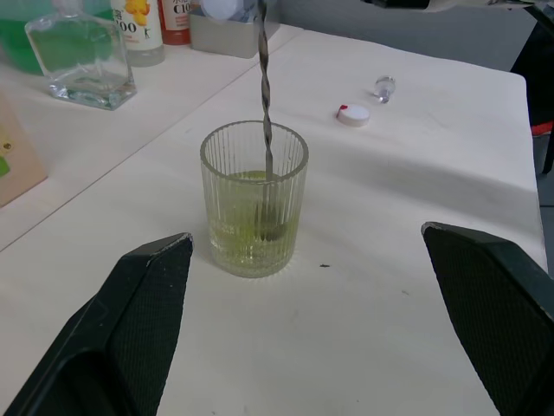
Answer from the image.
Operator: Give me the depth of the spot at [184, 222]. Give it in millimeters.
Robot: 291 millimeters
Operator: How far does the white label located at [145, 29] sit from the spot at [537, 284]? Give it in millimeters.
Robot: 529 millimeters
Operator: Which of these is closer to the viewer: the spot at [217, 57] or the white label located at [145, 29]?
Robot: The white label located at [145, 29]
